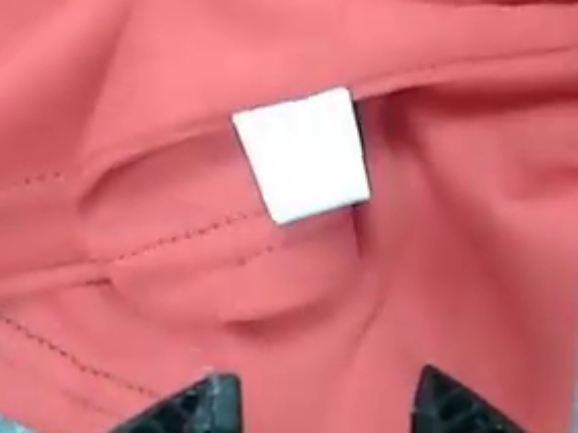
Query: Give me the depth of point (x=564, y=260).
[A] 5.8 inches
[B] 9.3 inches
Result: A
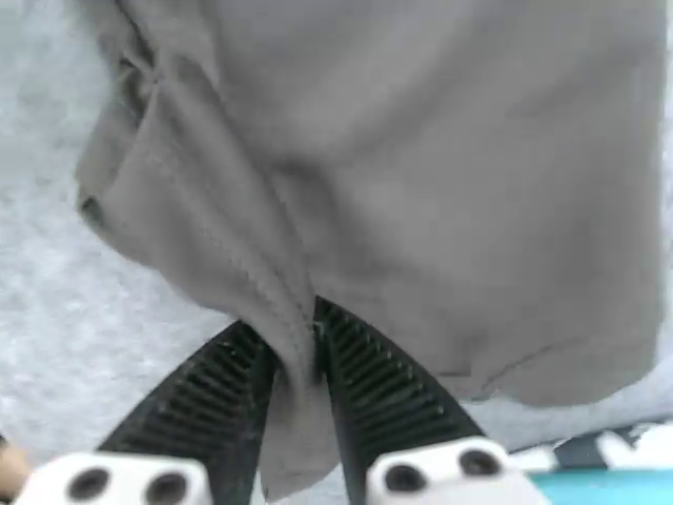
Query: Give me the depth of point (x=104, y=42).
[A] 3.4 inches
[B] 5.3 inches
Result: B
